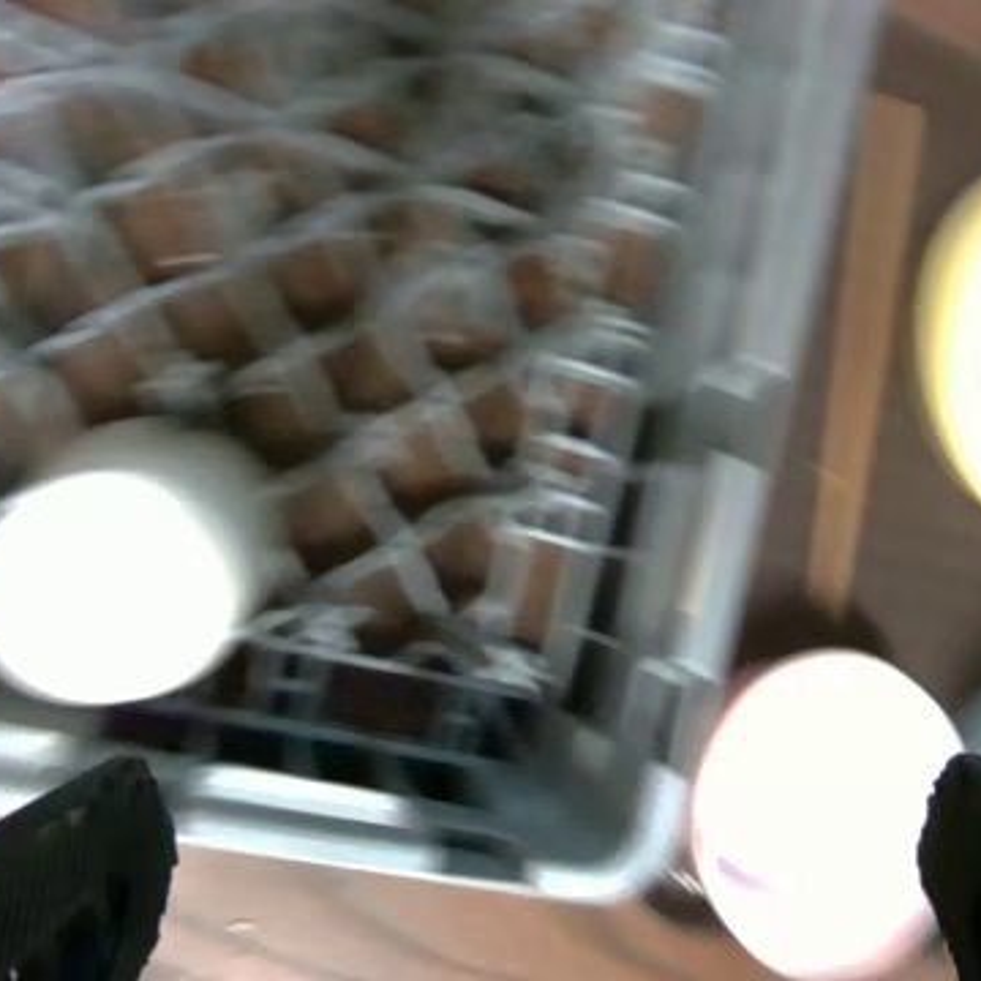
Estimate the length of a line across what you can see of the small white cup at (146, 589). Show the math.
Physical size ≈ 6.0 cm
Edge pixels: (37, 480), (220, 663)
Size in the image = √((220 − 37)² + (663 − 480)²) = 259 px
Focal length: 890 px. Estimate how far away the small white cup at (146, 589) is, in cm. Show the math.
Depth = focal length × physical size / size in the image = 890 × 6.0 / 259 = 20.6 cm
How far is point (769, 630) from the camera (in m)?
0.381
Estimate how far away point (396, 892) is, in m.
0.331
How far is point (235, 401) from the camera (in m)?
0.308
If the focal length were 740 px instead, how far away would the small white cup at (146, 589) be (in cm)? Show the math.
Depth = focal length × physical size / size in the image = 740 × 6.0 / 259 = 17.1 cm
